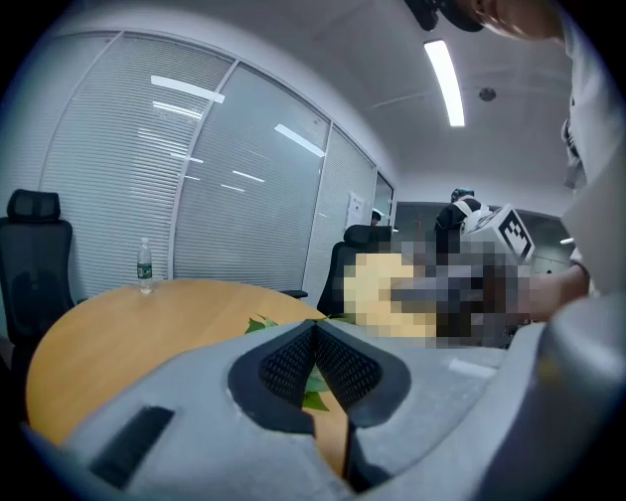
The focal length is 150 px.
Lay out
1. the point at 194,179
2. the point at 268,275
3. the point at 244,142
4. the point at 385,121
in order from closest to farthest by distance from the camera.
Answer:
the point at 194,179 < the point at 244,142 < the point at 268,275 < the point at 385,121

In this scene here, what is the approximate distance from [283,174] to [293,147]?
280mm

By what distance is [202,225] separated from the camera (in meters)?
0.818

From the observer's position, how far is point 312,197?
4.548ft

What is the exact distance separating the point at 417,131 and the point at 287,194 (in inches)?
116.50

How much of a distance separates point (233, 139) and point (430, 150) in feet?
12.022

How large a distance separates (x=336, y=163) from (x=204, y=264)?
1596mm

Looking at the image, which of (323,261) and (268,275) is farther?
(323,261)

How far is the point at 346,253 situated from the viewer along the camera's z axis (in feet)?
3.469

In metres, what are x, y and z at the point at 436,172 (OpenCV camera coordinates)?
(2.503, -1.574, 2.306)

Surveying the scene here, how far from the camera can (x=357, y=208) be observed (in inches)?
75.36

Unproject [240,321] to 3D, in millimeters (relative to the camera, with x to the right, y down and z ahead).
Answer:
(-253, 251, 473)

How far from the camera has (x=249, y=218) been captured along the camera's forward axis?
1.026m

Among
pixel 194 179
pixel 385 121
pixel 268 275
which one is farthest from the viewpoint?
pixel 385 121

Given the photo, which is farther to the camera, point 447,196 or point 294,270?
point 447,196

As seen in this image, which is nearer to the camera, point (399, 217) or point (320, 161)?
point (320, 161)

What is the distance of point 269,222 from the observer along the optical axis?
113.8cm

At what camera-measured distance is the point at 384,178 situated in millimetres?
2418

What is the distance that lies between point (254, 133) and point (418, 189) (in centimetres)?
312.3

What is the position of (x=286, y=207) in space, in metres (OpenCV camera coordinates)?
(-0.221, -0.363, 1.220)

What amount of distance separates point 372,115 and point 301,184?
6.782 feet

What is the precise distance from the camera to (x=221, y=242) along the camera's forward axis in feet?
3.008

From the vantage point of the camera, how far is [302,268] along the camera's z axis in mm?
1442
